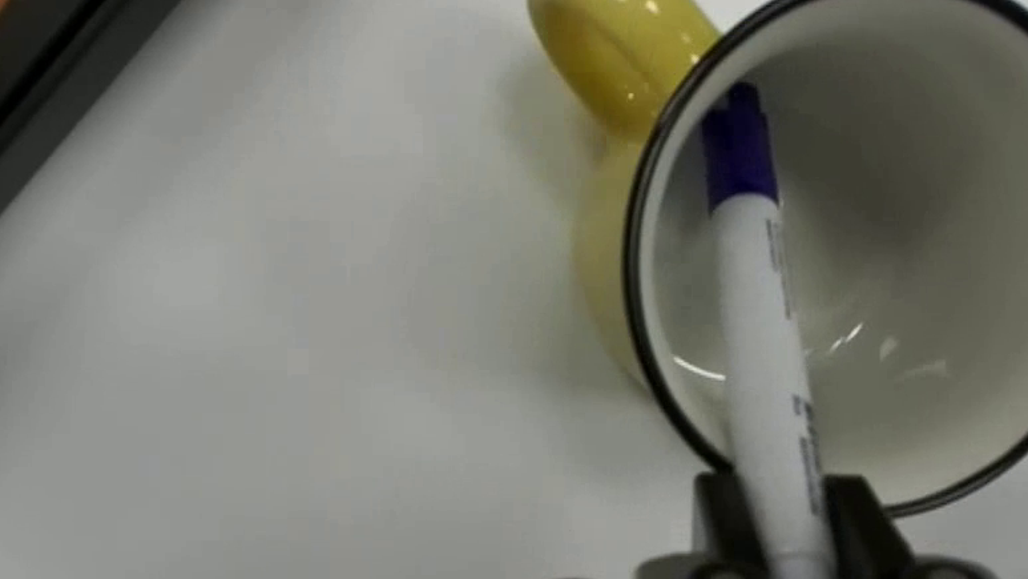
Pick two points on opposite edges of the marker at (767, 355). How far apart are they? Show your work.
True size ≈ 1.3 cm
Edge pixels: (726, 362), (801, 351)
Size in the image = √((801 - 726)² + (362 - 351)²) = 76 px
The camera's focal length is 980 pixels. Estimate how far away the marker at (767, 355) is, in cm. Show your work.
Distance from the camera = focal length × true size / size in the image = 980 × 1.3 / 76 = 16.8 cm
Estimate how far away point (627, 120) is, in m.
0.207
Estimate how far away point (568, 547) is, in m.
0.269
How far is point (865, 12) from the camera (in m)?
0.175
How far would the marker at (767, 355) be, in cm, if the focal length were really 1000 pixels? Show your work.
Distance from the camera = focal length × true size / size in the image = 1000 × 1.3 / 76 = 17.1 cm
